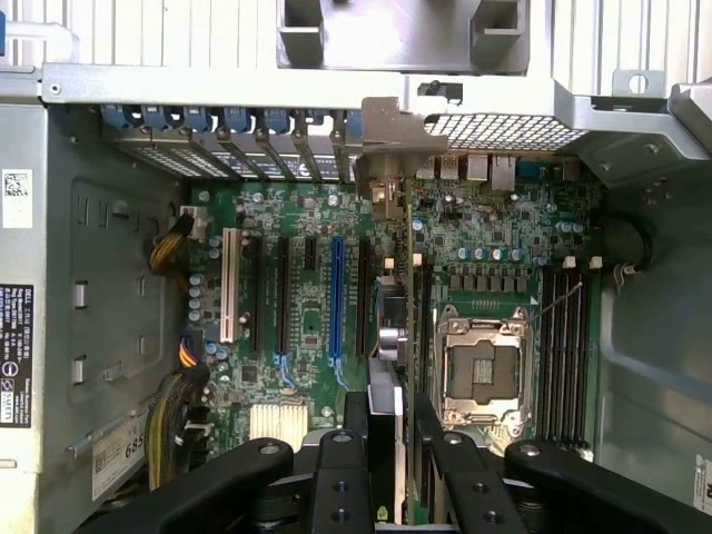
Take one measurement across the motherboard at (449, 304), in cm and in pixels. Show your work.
Actual size ~ 31.7 cm
Endpoints: (187, 307), (597, 303)
Apparent size = sqrt((597 - 187)**2 + (307 - 303)**2) = 410 px
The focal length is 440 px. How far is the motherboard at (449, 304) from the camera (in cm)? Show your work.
Distance from the camera = focal length * actual size / apparent size = 440 * 31.7 / 410 = 34.0 cm
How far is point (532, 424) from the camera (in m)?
0.34
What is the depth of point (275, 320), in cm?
34.0
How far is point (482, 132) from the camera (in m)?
0.24
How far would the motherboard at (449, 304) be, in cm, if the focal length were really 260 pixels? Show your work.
Distance from the camera = focal length * actual size / apparent size = 260 * 31.7 / 410 = 20.1 cm
